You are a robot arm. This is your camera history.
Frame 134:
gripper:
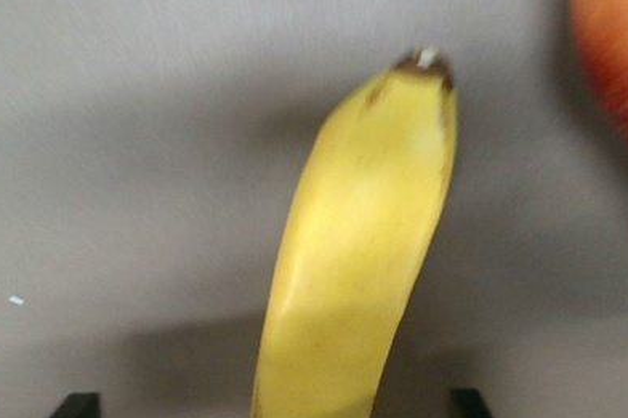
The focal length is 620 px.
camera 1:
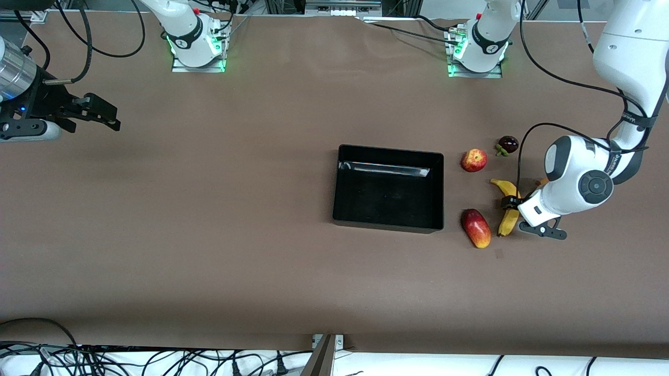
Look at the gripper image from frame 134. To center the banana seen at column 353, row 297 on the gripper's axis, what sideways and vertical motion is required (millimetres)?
19 to the right, 35 up
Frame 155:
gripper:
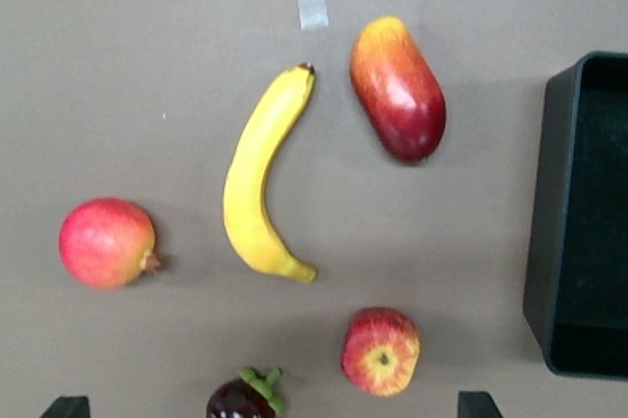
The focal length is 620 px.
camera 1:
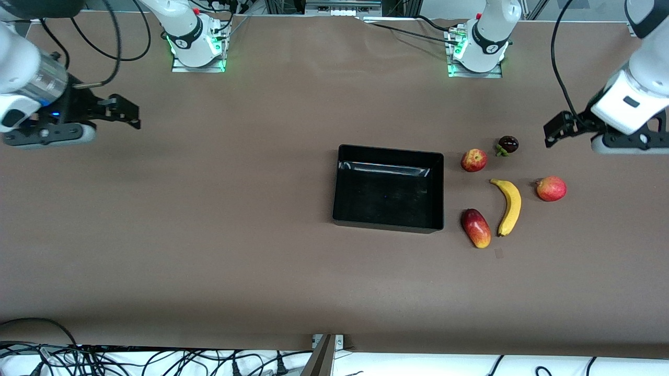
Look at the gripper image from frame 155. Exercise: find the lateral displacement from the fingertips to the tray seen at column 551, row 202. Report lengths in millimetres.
193 to the right
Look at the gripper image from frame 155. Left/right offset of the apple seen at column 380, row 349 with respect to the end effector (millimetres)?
61 to the right
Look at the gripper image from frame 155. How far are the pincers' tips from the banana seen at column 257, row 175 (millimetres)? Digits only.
366
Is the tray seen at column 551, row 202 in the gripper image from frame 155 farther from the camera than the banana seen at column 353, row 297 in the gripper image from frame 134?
Yes.
